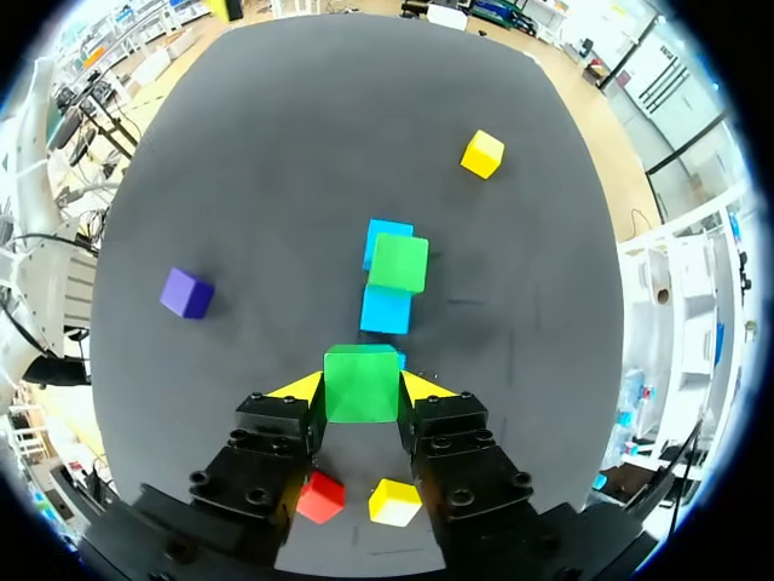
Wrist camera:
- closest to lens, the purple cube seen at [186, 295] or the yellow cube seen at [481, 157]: The purple cube.
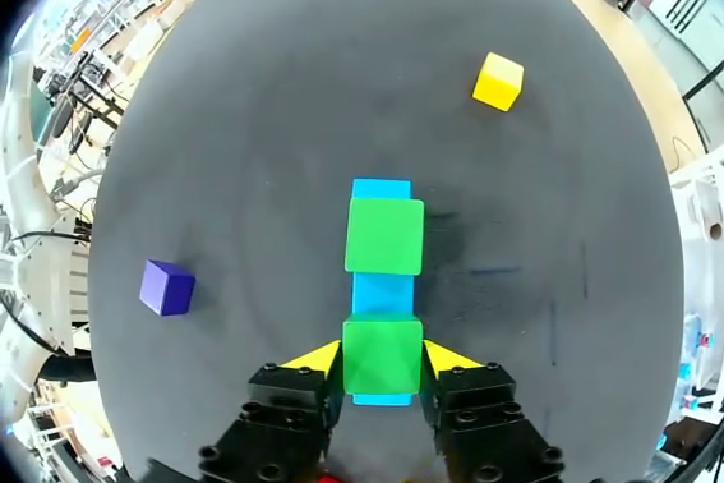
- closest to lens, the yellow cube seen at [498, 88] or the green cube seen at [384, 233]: The green cube.
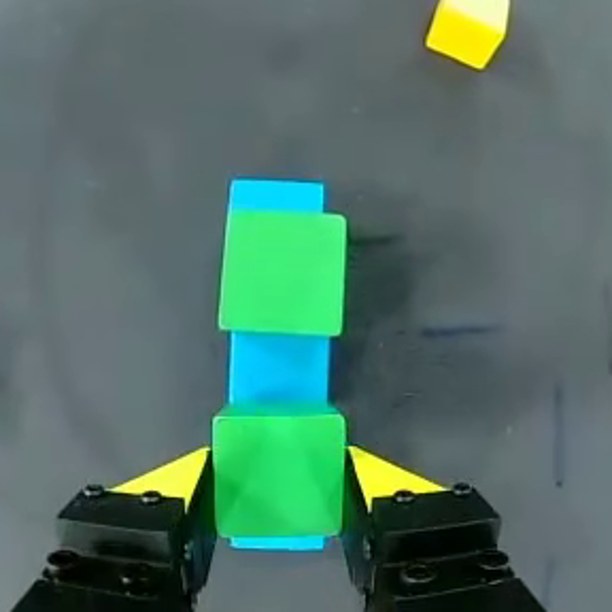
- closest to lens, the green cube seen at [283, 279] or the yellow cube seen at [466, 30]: The green cube.
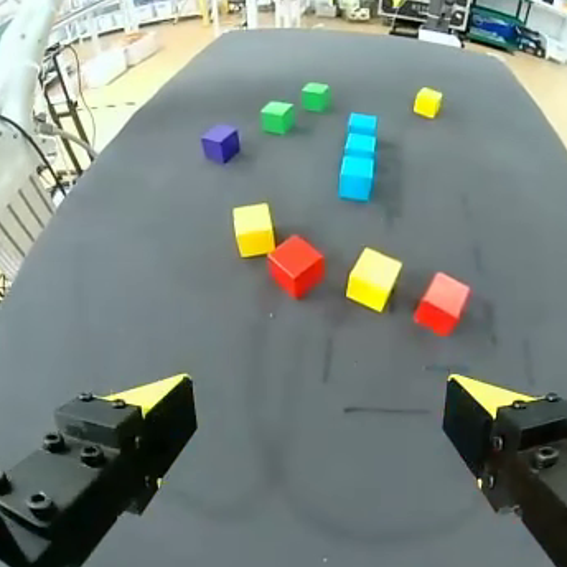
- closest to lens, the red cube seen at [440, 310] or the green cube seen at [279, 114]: The red cube.
